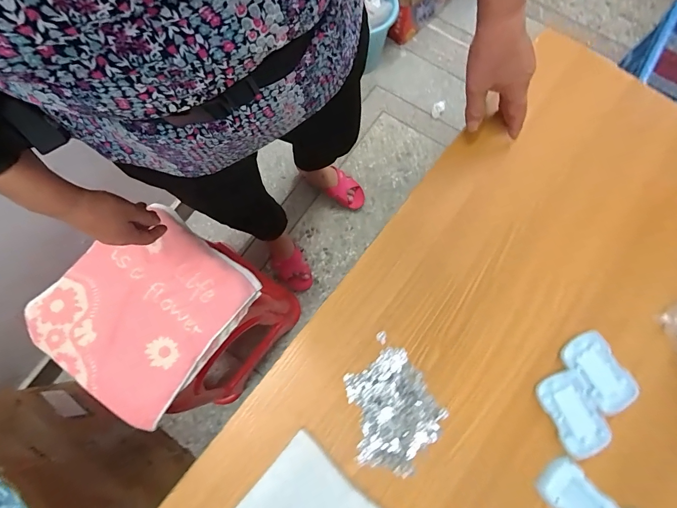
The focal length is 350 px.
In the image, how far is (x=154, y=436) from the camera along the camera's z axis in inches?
40.54

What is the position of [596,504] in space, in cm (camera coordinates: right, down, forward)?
(28.7, 27.8, 38.8)

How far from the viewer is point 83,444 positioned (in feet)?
2.747

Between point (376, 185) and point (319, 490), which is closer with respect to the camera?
point (319, 490)

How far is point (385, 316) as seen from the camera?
1.453 feet

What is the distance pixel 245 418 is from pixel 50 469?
592 mm

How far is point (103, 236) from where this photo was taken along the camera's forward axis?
1.568ft

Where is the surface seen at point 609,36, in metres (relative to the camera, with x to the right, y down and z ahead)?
(1.252, -1.005, 1.614)

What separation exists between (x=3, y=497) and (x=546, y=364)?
1.336 metres

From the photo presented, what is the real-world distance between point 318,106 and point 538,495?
1.772 feet

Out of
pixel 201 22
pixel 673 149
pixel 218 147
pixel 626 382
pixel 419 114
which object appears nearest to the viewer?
pixel 201 22

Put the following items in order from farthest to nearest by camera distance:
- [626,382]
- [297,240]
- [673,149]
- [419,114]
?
[419,114] > [297,240] > [673,149] > [626,382]

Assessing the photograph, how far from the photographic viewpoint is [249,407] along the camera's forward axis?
0.411 metres

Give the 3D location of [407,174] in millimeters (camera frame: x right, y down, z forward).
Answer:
(262, -299, 1319)

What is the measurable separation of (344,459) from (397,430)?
6.9 centimetres

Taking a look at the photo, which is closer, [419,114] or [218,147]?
[218,147]

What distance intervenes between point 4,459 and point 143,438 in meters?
0.385

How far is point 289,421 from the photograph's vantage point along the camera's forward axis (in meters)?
0.410

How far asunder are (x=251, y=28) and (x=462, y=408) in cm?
44.1

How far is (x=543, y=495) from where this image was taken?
0.396 m

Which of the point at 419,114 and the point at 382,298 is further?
the point at 419,114

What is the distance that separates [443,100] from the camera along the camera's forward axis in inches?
54.67

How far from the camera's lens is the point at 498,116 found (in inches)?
20.18
